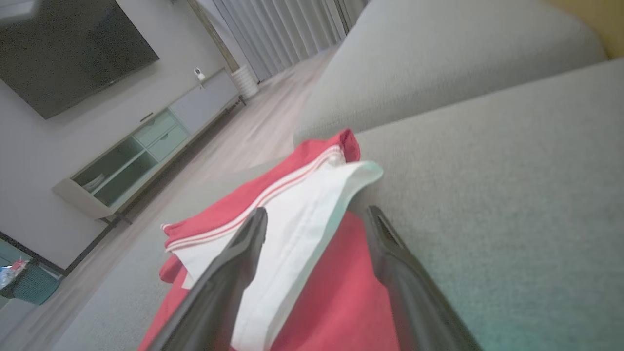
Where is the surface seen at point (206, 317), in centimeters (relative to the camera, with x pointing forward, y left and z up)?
(6.1, 2.7, -3.1)

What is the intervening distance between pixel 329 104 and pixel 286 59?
140.32 inches

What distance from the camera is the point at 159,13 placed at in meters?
2.561

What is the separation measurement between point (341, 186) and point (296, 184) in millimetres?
56

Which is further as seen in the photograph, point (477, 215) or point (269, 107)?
point (269, 107)

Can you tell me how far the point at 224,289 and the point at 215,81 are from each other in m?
3.059

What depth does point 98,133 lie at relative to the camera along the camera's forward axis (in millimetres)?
1957

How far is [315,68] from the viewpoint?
2596 mm

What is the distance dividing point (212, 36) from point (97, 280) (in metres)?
2.906

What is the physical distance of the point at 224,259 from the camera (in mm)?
79

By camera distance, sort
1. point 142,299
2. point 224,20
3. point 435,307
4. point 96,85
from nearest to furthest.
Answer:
point 435,307
point 142,299
point 96,85
point 224,20

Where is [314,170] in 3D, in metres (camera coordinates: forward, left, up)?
(0.185, -0.001, 0.019)

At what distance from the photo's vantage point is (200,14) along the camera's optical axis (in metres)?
2.801

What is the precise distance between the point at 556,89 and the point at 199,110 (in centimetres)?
270.2

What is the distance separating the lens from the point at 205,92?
251.1 cm

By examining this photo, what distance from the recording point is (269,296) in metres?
0.115

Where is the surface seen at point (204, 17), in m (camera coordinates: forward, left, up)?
(2.836, 1.297, 2.145)

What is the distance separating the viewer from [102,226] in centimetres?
189.3

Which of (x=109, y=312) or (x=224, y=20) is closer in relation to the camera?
(x=109, y=312)

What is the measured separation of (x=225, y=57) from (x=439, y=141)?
353.6cm

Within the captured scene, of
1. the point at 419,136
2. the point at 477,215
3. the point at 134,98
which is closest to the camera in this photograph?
the point at 477,215

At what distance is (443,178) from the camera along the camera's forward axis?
0.577 feet

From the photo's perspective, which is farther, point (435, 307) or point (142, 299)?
point (142, 299)
